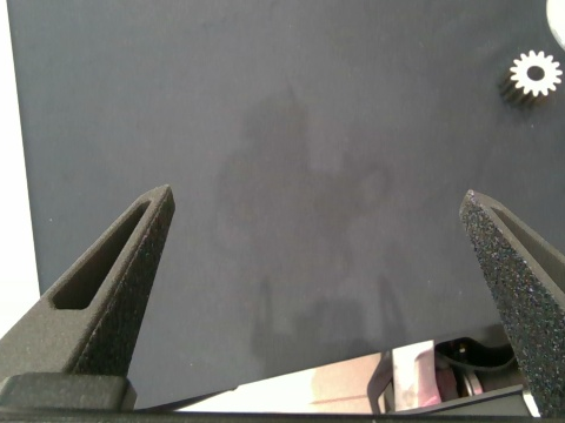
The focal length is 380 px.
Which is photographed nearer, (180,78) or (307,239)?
(307,239)

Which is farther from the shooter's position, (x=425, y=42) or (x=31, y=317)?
(x=425, y=42)

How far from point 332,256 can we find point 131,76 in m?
0.274

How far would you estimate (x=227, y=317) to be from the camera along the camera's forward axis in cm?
34.2

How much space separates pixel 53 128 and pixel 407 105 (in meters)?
0.355

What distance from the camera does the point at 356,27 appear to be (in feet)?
1.240

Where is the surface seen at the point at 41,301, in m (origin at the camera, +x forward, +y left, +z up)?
(0.078, 0.049, -0.018)

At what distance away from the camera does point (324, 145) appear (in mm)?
360

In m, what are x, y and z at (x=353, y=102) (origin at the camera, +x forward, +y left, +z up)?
(0.365, -0.068, 0.104)

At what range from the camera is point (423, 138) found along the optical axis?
0.352 metres

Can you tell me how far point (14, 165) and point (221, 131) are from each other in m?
0.216

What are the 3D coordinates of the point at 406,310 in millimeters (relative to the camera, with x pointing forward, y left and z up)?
(327, -107, -86)

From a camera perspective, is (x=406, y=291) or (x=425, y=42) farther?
(x=425, y=42)

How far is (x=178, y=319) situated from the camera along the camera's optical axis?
34.6cm

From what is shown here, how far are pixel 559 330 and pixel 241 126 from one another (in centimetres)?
32.8

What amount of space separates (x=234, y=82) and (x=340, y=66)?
4.17 inches

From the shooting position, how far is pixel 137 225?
0.103 m

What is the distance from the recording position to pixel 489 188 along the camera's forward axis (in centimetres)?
33.8

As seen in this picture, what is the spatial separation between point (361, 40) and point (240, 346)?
0.312m

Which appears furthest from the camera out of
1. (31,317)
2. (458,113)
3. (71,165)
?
(71,165)

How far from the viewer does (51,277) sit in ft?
1.191

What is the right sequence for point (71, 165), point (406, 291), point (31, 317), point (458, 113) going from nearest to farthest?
point (31, 317) → point (406, 291) → point (458, 113) → point (71, 165)

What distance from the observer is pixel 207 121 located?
37.6 centimetres
